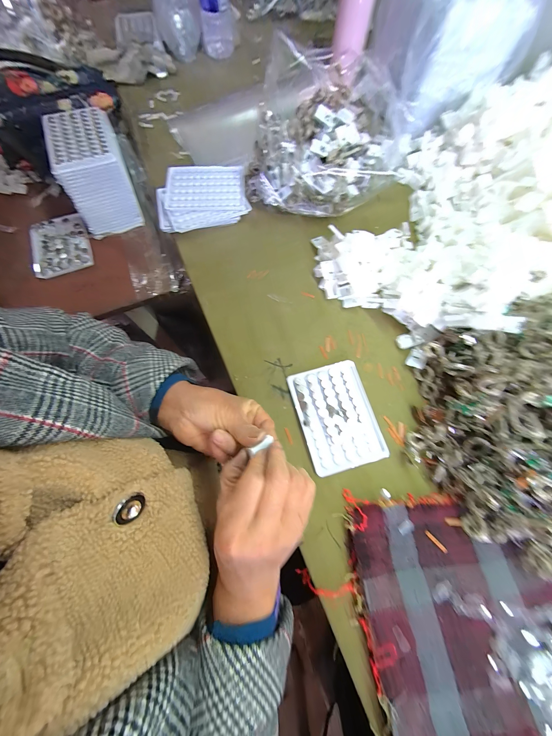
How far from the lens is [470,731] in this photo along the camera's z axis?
22.0 cm

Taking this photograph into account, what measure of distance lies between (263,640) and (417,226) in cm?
57.0

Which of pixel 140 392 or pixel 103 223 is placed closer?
pixel 140 392

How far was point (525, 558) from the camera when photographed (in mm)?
252

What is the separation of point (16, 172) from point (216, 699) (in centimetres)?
82.8

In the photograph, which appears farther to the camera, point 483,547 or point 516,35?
point 516,35

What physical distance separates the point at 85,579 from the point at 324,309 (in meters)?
0.368

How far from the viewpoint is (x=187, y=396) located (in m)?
0.255

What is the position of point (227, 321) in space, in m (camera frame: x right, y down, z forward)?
(-0.072, -0.068, 0.358)

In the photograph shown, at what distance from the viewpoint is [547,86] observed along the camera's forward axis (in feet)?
1.125

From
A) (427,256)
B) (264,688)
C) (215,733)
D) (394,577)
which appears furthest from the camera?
(427,256)

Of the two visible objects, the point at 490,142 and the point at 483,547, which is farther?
the point at 490,142

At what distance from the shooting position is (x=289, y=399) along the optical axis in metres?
0.323

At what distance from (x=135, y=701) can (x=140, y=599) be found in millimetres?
45

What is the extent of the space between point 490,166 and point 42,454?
2.214 feet

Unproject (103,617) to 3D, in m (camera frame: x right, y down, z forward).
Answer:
(-0.112, 0.162, 0.157)

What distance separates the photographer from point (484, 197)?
0.384 meters

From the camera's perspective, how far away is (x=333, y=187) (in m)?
0.374

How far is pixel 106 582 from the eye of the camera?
0.169 meters

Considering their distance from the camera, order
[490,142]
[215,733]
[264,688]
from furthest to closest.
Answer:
[490,142] → [264,688] → [215,733]

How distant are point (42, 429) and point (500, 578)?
0.441 m

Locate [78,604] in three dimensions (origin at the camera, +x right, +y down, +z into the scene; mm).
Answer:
(-128, 154, 157)

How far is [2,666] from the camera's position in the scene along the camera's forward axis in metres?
0.108
